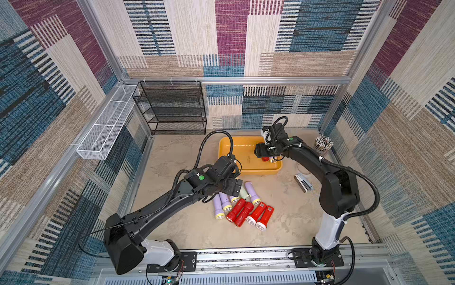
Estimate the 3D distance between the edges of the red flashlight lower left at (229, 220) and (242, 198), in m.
0.119
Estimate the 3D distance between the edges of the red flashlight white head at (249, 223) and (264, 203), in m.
0.117
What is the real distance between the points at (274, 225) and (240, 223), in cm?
16.2
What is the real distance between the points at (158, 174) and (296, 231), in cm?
77.3
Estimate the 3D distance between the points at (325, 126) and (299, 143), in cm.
69.7
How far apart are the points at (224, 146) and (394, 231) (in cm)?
86.4
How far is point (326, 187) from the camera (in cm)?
51.1
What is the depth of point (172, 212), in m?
0.471
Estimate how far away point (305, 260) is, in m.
0.743
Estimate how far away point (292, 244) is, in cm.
80.4
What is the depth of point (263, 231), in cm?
81.5
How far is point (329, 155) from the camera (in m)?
1.157
